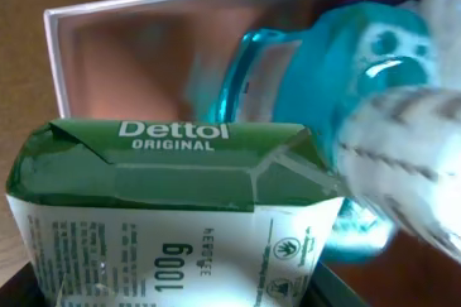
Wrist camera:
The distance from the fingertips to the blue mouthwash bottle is 6.7 centimeters.
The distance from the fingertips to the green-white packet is 4.0 centimeters.
